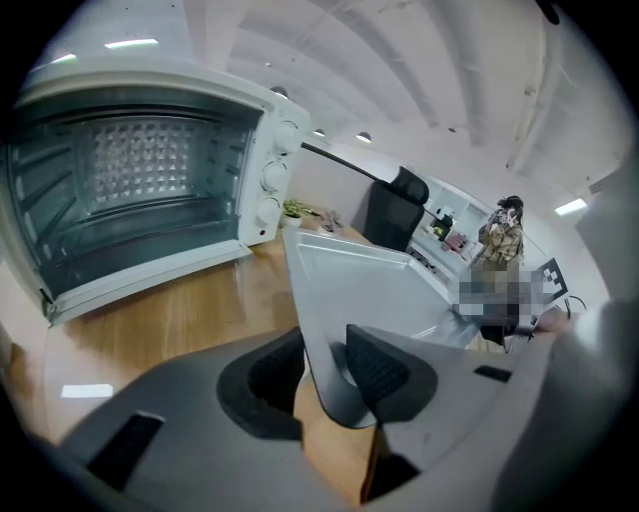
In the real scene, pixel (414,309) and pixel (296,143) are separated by 28.3cm, point to point.
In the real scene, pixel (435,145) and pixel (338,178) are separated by 533.8cm, point to point.
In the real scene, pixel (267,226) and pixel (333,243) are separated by 15.0cm, point to point.
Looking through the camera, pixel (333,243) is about 19.3cm away.
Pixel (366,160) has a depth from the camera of 505.6cm.
